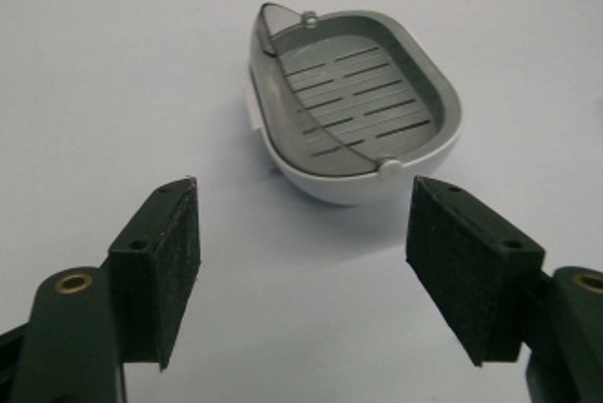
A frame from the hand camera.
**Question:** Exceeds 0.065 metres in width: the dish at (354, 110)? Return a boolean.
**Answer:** true

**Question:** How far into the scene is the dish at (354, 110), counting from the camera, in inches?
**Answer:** about 7.7 inches

